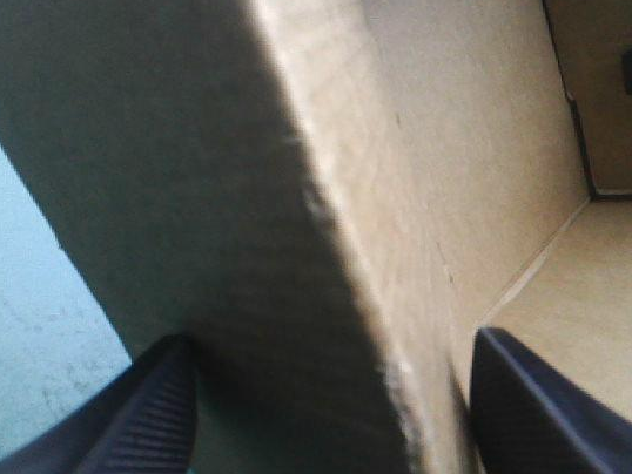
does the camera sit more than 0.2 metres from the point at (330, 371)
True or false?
False
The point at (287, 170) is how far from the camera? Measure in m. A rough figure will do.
0.08
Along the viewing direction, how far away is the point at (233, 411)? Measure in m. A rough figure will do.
0.12
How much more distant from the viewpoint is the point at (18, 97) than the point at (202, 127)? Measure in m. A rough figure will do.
0.03
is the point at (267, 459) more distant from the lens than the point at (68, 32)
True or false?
True
